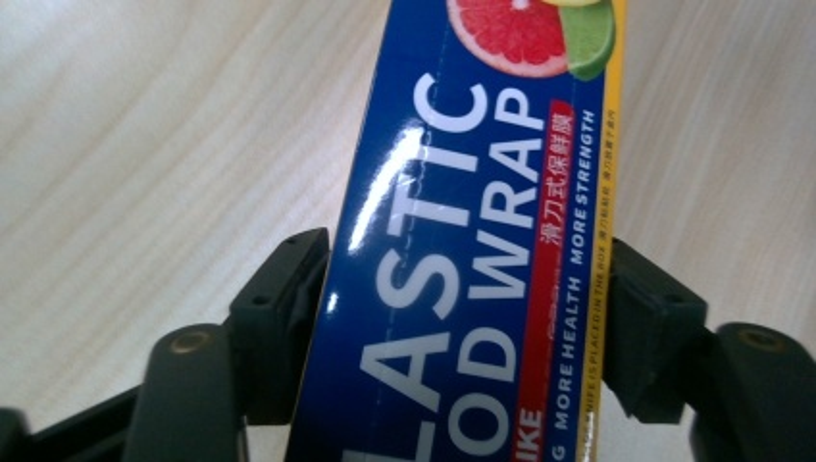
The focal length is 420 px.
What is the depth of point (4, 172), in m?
0.111
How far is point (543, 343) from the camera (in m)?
0.074
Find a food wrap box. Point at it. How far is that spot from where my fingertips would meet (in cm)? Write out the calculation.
Where the fingertips would meet: pixel (443, 258), depth ≈ 11.4 cm
Food wrap box: pixel (451, 376), depth ≈ 7.2 cm
Forward = object depth - fingertip depth = 7.2 - 11.4 = -4.2 cm
Right of the fingertips ≈ -0.2 cm
Down from the fingertips ≈ 1.7 cm
Total distance = √(forward² + right² + down²) = √((-4.2)² + (-0.2)² + 1.7²) = 4.5 cm
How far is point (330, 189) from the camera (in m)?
0.125
